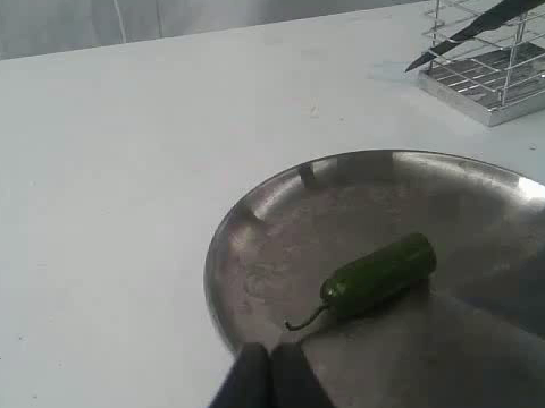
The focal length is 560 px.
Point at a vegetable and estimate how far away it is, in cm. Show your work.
Pixel: (378, 278)
Edges: (285, 325), (434, 250)
Size in the image = √((434 − 285)² + (325 − 250)²) = 167 px
Actual size ≈ 9.9 cm
Depth = focal length × actual size / size in the image = 560 × 9.9 / 167 = 33.2 cm
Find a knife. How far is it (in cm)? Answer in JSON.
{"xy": [469, 27], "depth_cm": 53.2}
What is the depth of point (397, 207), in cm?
39.0
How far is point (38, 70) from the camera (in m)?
0.648
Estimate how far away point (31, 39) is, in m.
0.692
